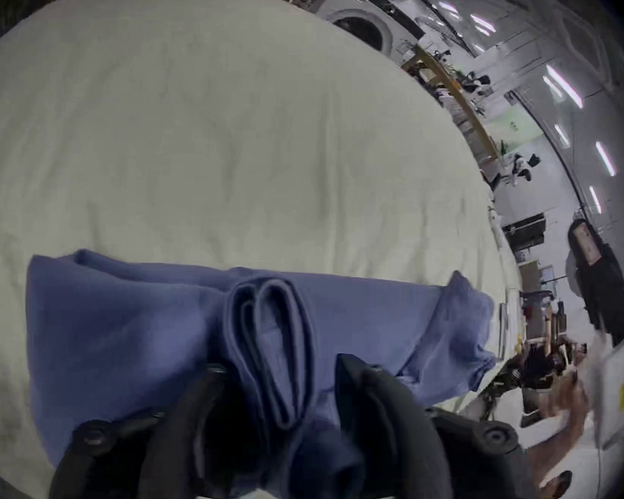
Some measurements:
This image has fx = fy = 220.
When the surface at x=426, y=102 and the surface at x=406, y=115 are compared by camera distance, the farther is the surface at x=426, y=102.
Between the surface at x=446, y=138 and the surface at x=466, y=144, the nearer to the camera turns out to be the surface at x=446, y=138.
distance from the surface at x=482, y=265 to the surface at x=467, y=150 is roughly 73 centimeters
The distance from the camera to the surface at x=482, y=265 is 39 centimeters.
